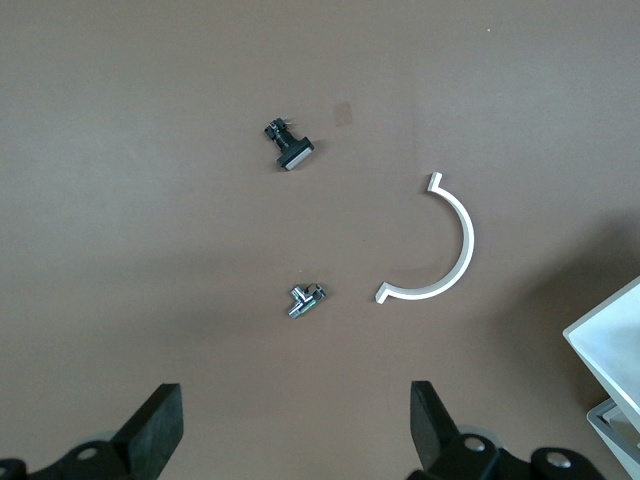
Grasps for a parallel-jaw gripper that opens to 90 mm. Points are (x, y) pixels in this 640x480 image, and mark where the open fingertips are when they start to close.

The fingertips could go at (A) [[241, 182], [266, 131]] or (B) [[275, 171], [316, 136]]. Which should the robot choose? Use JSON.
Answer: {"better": "B", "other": "finger_hits_object"}

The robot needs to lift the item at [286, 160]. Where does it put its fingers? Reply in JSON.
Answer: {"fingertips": [[279, 177], [303, 124]]}

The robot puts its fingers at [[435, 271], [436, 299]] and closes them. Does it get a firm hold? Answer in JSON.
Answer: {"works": true}

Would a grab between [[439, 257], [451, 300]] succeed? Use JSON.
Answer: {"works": true}

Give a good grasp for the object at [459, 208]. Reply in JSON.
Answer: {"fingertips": [[451, 257], [471, 266]]}

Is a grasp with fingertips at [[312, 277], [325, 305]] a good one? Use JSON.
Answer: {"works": true}

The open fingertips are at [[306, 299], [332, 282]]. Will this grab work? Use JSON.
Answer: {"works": false, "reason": "finger_hits_object"}

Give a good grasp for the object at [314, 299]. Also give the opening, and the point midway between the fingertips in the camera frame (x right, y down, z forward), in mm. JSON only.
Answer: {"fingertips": [[289, 281], [314, 311]], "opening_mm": 57, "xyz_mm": [-30, 74, 557]}

